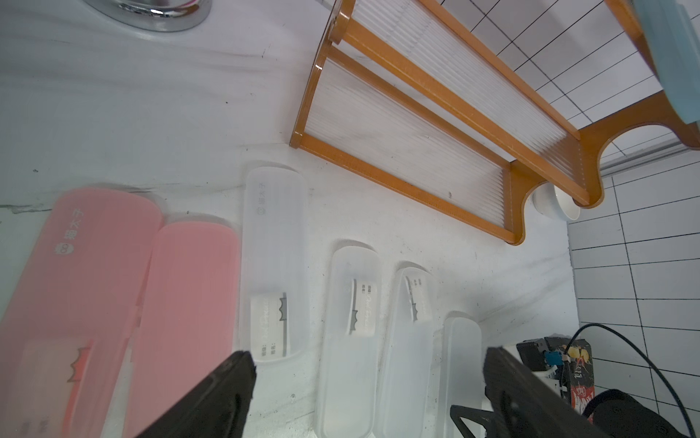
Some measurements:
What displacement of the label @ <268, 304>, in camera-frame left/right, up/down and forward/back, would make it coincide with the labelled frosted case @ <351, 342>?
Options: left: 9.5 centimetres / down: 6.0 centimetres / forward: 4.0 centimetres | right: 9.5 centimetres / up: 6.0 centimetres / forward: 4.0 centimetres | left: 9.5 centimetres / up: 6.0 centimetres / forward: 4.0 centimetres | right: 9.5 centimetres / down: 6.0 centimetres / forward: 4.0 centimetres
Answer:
right: 9.5 centimetres / down: 6.0 centimetres / forward: 4.0 centimetres
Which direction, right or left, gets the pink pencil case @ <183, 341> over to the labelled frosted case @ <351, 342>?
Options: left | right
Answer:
right
